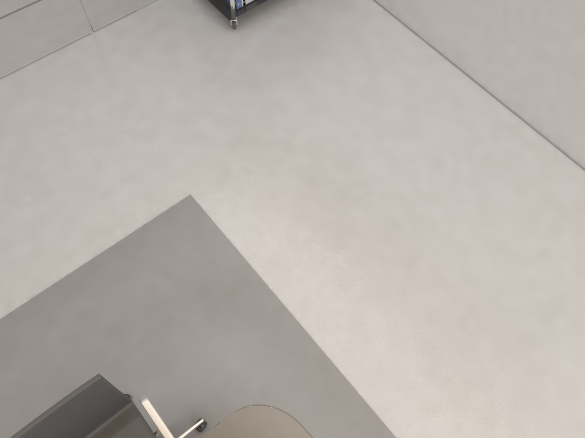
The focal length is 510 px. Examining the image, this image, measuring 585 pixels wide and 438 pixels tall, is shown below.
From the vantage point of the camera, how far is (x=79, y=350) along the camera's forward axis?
105 inches

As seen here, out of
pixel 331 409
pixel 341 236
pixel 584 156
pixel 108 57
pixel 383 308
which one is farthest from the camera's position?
pixel 108 57

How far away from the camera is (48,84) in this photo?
346 centimetres

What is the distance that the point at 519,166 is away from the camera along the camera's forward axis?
10.8 ft

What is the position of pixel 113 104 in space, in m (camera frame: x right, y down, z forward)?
(-1.20, -0.77, 3.40)

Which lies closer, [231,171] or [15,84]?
[231,171]

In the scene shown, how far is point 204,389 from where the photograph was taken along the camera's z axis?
260 centimetres

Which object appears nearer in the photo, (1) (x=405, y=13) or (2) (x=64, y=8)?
(2) (x=64, y=8)

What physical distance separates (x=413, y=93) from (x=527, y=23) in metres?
0.81

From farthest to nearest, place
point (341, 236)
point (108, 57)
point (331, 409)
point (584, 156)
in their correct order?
point (108, 57) → point (584, 156) → point (341, 236) → point (331, 409)

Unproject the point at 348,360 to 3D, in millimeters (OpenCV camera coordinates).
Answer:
(297, 756, 2698)

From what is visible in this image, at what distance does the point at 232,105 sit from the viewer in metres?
3.43

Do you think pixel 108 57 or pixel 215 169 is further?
pixel 108 57

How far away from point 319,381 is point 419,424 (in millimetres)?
548

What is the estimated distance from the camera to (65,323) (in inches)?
107

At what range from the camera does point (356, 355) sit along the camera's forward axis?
2712 mm

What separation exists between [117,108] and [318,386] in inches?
86.9

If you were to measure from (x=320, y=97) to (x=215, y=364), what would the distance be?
1.90m

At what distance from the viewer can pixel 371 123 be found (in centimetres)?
341

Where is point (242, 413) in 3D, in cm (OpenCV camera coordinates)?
(-19, 72, 188)

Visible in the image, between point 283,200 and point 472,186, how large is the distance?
1.21 meters

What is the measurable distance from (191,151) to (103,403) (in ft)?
5.65

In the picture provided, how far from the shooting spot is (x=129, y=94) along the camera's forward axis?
3.44m
